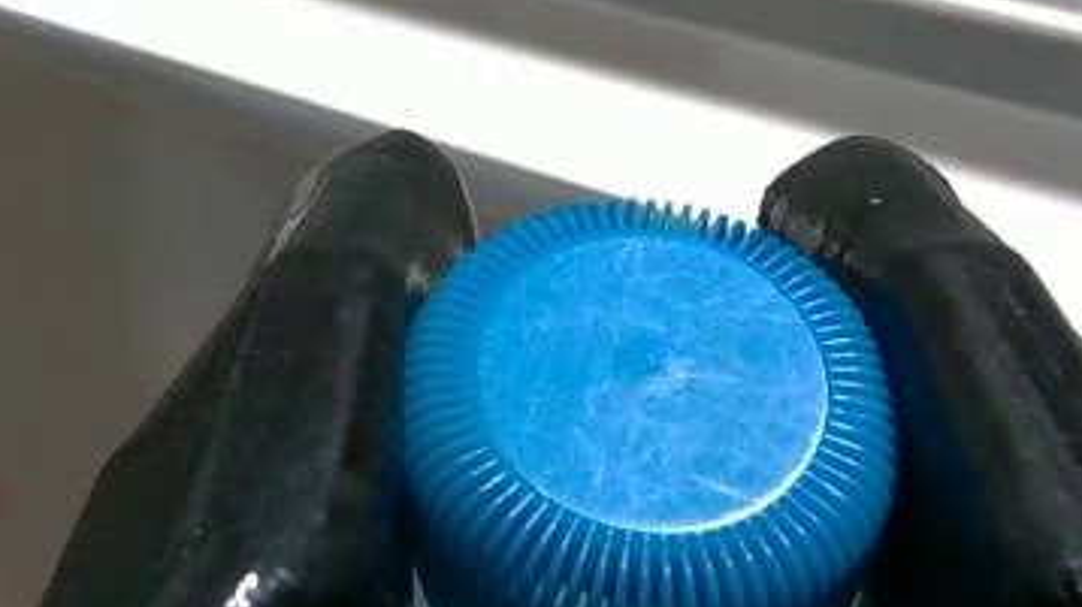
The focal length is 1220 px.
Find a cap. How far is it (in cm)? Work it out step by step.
Position in the image: (648, 454)
Opposite edges: (406, 475), (893, 475)
Size in pixels = 893 - 406 = 487 px
Real size ≈ 2.7 cm
Distance from the camera = focal length * real size / size in pixels = 1220 * 2.7 / 487 = 6.8 cm
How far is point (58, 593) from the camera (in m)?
0.06
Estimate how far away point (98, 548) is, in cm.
6.1
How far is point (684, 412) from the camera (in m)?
0.07
